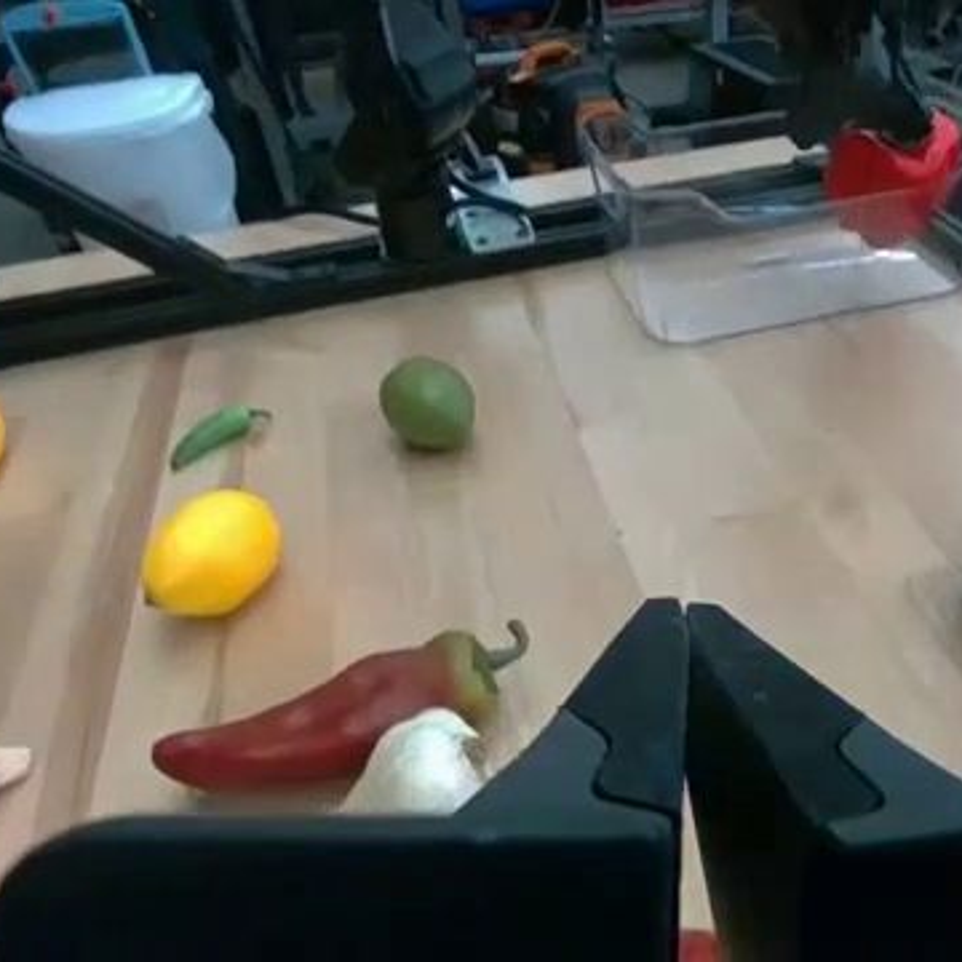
Query: In a depth visualization where nearer surfaces are drawn brighter, which would appear brighter, the red pepper at pixel (303, 744) or the green lime?
Result: The red pepper
Query: Seen from the camera, in which direction would pushing the green lime sideways never bring it nearer to the yellow lemon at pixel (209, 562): right or left?
Result: Right
Query: If the green lime slid steadily leftward across the picture while the yellow lemon stayed put, would their side-to-side gap shrink at first?
Result: Yes
Query: Suppose a depth-based mist overlay is applied to the picture. Which of the red pepper at pixel (303, 744) or the green lime would be hidden more by the mist?
Result: The green lime
Query: If pixels are streamed from the bottom row upward, does the green lime arrive after the yellow lemon?
Result: Yes
Query: If the photo is revealed on screen with a downward wipe, which of the yellow lemon or the red pepper at pixel (303, 744) shows up first?
Result: The yellow lemon
